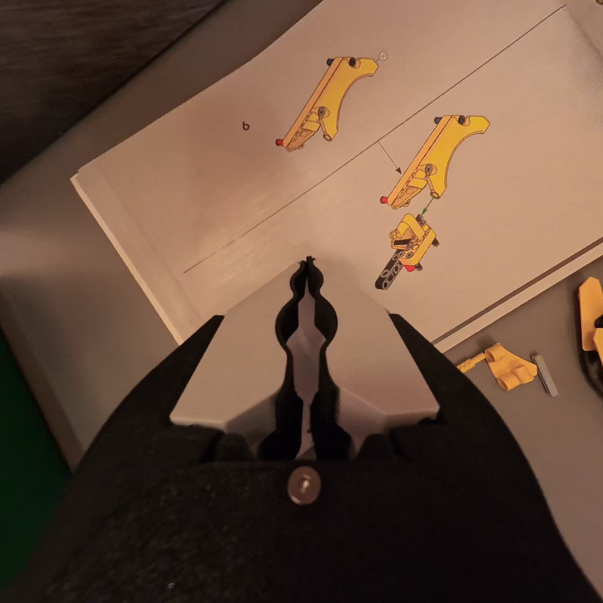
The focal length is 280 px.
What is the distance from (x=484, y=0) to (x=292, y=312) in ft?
0.622

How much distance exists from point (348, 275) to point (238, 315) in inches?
2.96

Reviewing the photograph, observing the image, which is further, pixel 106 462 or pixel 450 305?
pixel 450 305

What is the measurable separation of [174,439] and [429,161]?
0.539 ft

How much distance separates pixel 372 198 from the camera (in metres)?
0.150

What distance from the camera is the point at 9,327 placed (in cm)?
16.3

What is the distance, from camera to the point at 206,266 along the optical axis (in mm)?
156

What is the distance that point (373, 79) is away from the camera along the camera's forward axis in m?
0.145

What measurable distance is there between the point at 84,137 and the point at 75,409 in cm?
15.1

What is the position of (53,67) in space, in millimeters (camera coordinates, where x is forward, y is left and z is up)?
(130, 114, 109)

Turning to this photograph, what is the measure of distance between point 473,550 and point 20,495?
18.1cm

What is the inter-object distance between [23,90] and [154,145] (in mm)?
54

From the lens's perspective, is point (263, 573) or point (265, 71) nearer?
point (263, 573)

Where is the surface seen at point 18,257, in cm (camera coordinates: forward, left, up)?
(16.2, 15.6, 2.5)

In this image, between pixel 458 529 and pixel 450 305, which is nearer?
pixel 458 529

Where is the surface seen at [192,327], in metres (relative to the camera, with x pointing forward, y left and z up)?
(0.159, 0.059, -0.013)

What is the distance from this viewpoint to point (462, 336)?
0.480ft

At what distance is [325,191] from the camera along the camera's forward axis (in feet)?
0.498

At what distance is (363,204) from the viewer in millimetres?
150

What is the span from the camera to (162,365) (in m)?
0.079

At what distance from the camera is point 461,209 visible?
0.475ft
